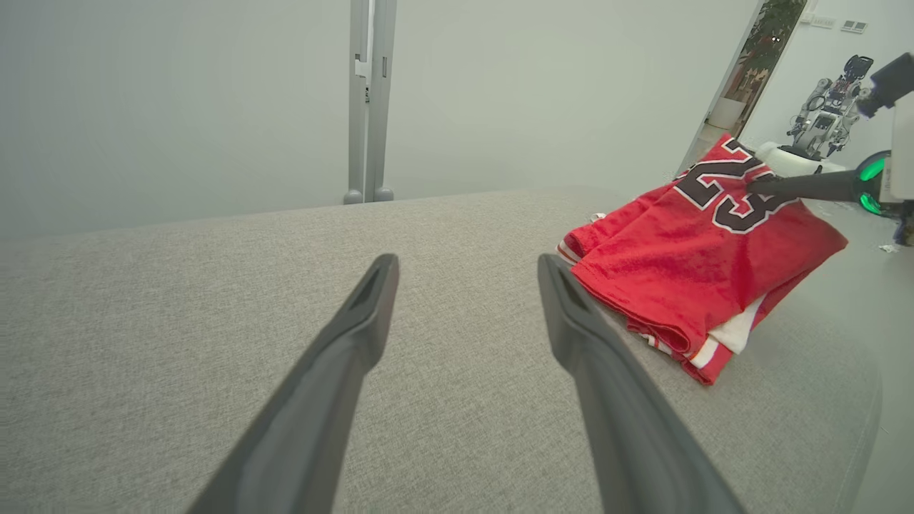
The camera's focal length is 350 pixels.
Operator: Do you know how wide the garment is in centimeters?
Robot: 19.2cm
